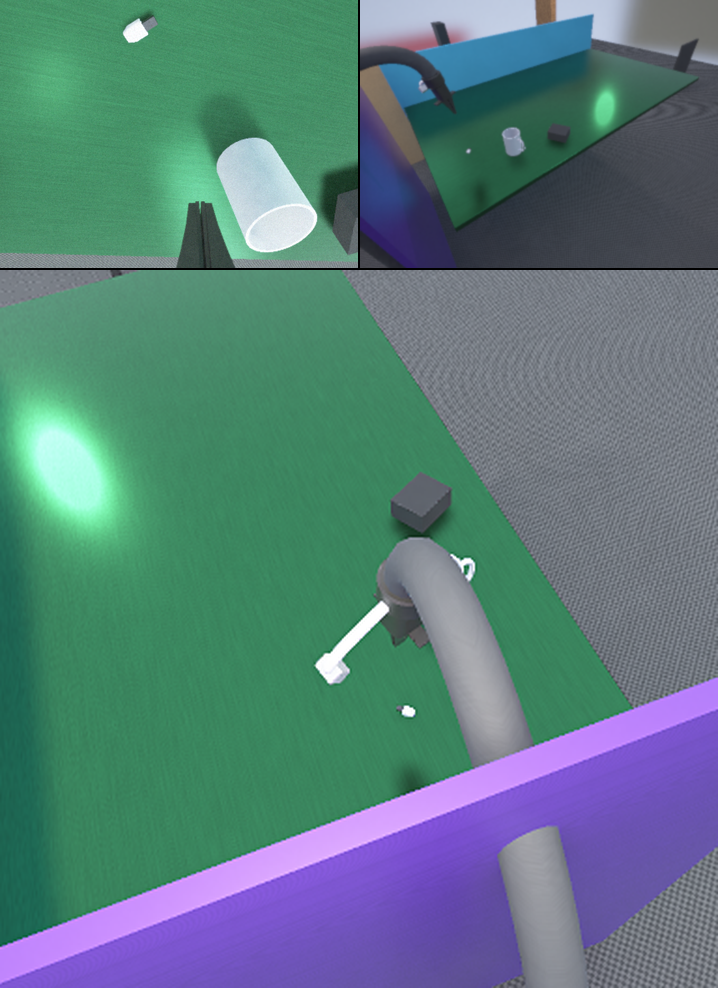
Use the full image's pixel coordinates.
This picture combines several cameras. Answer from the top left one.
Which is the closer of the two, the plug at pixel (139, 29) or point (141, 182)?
The plug at pixel (139, 29).
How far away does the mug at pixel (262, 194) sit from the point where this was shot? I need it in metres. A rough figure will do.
About 0.35 m from the camera.
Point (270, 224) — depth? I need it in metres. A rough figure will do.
0.41 m, roughly.
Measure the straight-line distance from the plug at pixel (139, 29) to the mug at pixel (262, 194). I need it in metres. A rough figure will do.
roughly 0.20 m
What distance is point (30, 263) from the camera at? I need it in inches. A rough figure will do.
About 71 in.
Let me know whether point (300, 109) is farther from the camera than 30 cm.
yes
